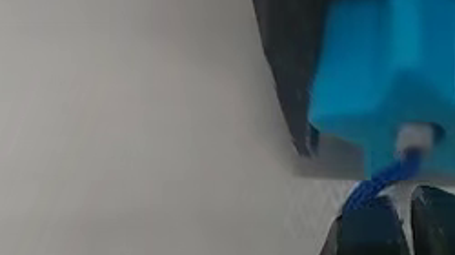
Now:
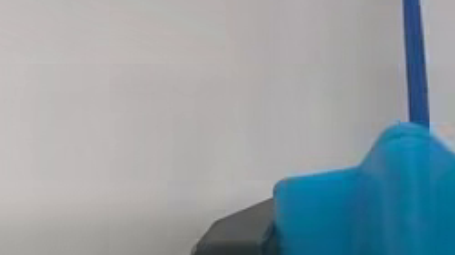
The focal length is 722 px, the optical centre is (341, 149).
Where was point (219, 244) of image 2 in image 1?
on the gripper
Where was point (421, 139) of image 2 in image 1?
moved
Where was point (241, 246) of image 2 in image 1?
on the gripper
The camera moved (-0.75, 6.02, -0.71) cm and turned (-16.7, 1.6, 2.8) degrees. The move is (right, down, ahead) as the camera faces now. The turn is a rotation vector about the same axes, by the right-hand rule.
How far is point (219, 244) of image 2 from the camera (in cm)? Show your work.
Match in image 1: it moves with the camera, so can't triangulate
Estimated depth ≈ 7.6 cm
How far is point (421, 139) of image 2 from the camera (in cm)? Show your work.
Match in image 1: it moved, so can't triangulate
Estimated depth ≈ 7.7 cm
